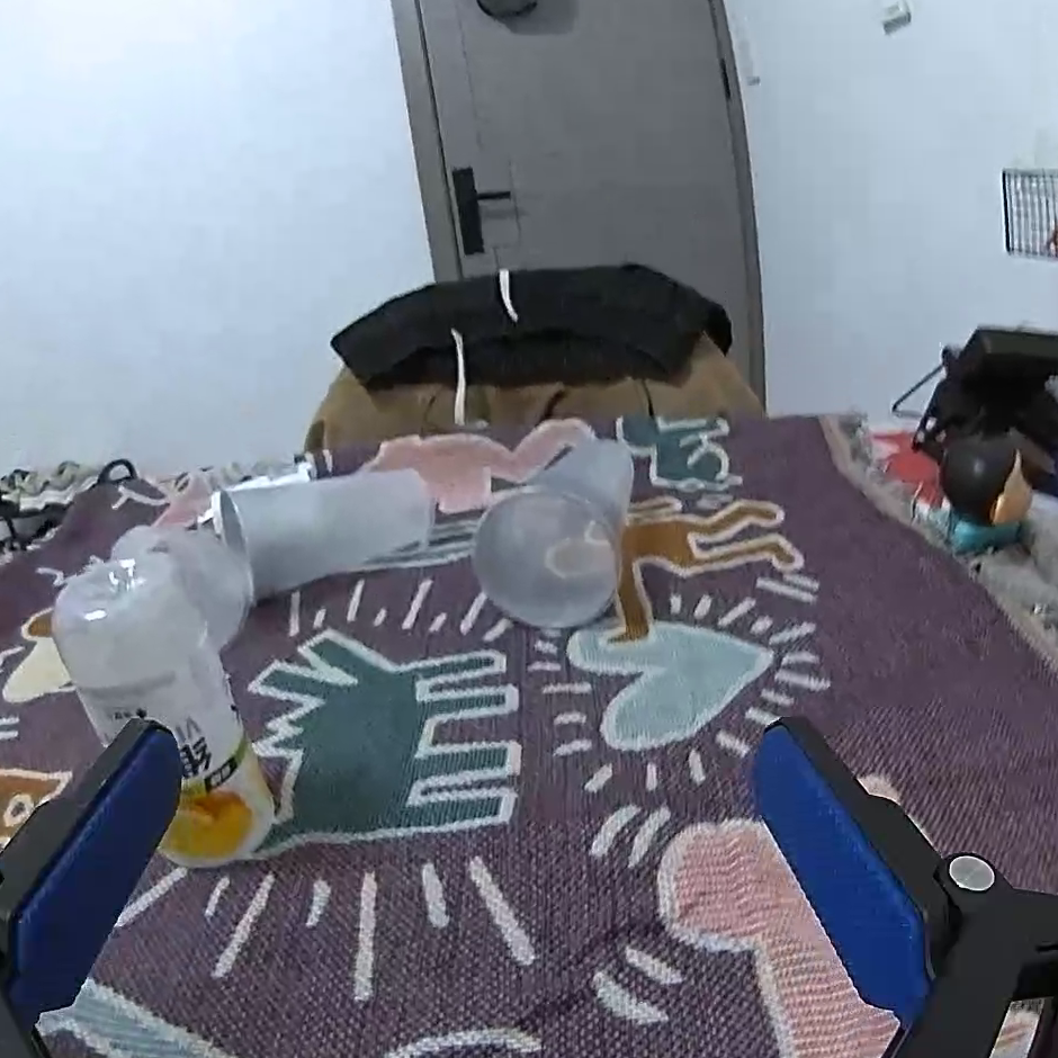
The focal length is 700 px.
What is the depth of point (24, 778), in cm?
32.5
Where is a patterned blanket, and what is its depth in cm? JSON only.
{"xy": [513, 953], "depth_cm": 21.7}
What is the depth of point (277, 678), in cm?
40.2
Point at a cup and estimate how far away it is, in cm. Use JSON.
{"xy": [552, 537], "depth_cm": 39.1}
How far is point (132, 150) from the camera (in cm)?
162.8
